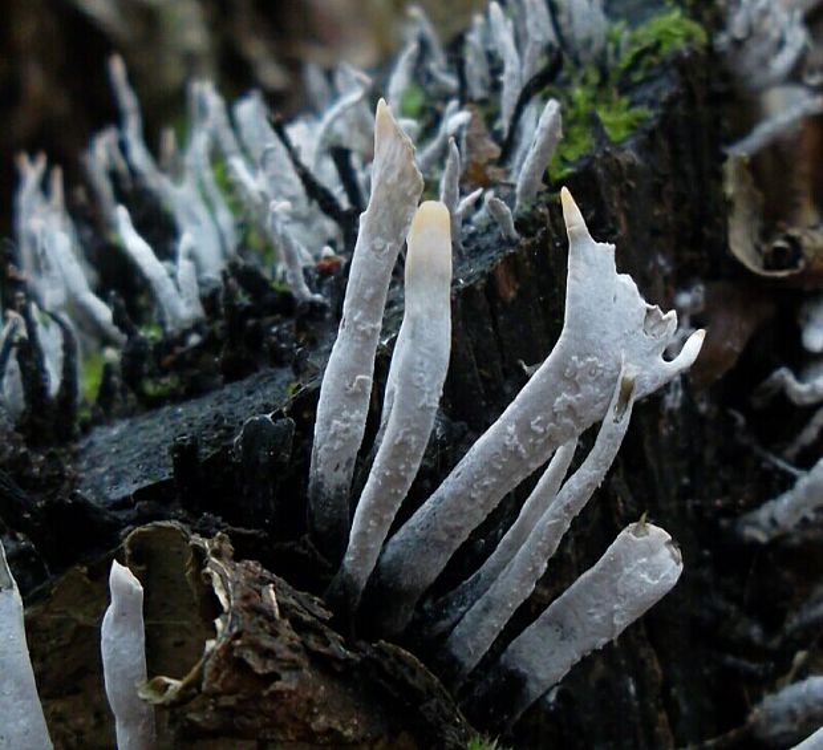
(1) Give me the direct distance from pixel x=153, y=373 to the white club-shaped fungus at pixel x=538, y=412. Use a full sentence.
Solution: The Euclidean distance from pixel x=153, y=373 to the white club-shaped fungus at pixel x=538, y=412 measures 7.7 centimeters.
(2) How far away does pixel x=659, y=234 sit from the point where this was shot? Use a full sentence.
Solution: The range from the camera to pixel x=659, y=234 is 21.0 centimeters.
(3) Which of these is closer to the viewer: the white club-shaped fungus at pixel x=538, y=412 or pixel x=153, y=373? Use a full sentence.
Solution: For the white club-shaped fungus at pixel x=538, y=412 versus pixel x=153, y=373, closer to the camera is the white club-shaped fungus at pixel x=538, y=412.
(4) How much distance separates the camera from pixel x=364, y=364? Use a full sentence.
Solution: The distance between the lens and pixel x=364, y=364 is 14.5 centimeters.
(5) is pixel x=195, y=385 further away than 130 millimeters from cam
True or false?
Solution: True
